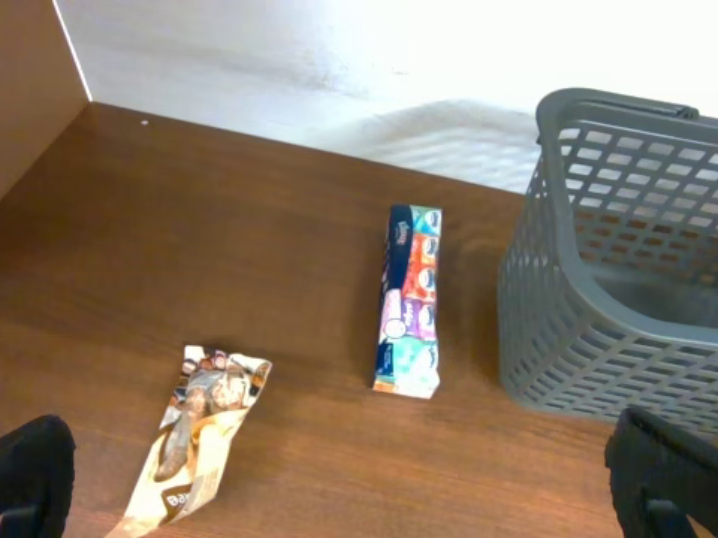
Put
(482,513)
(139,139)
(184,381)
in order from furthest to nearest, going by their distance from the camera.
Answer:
(139,139) → (184,381) → (482,513)

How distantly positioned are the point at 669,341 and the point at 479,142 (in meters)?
0.491

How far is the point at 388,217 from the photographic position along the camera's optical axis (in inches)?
29.66

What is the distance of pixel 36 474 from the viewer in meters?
0.083

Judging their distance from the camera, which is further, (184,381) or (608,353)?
(184,381)

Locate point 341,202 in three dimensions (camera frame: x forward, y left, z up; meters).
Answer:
(0.762, 0.027, 0.104)

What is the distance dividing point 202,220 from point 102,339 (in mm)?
217

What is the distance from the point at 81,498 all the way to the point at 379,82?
2.072 ft

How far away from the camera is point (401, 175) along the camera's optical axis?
81.1cm

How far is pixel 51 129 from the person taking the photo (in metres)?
0.762

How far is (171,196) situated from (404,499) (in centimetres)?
53.0

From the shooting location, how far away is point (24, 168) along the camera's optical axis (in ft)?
2.375

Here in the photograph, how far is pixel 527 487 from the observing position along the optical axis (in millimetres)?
538

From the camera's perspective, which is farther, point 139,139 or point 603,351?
point 139,139

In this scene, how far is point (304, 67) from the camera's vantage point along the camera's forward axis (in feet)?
2.342

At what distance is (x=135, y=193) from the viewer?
2.381 ft

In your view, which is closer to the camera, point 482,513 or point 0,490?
point 0,490

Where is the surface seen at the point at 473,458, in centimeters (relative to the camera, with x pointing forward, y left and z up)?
(55.1, -13.1, -21.6)

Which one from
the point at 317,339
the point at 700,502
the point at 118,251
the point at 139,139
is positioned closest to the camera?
the point at 700,502

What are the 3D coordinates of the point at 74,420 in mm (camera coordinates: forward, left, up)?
(527, 310, -165)

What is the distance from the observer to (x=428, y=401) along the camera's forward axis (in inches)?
23.03

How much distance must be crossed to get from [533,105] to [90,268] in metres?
0.650

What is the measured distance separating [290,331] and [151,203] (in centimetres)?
29.7
